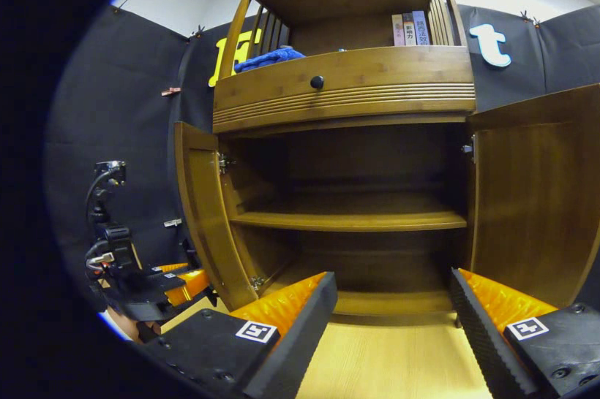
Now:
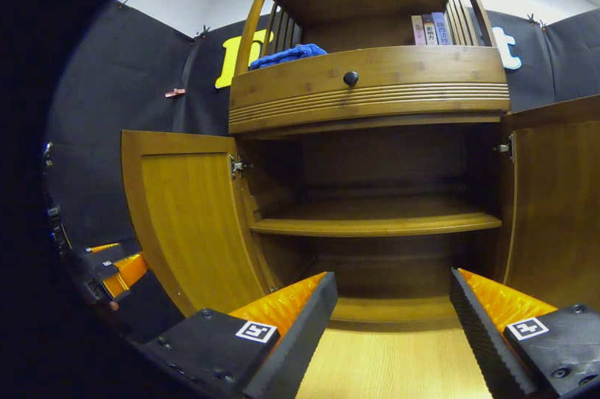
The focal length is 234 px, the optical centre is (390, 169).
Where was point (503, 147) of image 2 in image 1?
[466, 148]
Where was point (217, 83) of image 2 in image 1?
[210, 82]
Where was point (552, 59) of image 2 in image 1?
[544, 57]
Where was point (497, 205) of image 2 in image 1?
[465, 205]
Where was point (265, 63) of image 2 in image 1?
[247, 66]
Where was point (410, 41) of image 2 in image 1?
[390, 40]
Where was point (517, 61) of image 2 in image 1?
[506, 59]
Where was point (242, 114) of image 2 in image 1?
[224, 115]
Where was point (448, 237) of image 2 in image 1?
[422, 235]
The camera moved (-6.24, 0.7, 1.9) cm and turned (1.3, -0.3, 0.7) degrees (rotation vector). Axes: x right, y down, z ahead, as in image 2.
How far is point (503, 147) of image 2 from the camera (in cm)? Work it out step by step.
Same point in image 1: (466, 148)
Lens distortion: too large to triangulate
Depth ≈ 38.3 cm
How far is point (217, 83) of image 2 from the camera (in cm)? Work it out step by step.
Same point in image 1: (210, 82)
Lens distortion: too large to triangulate
Depth ≈ 78.1 cm
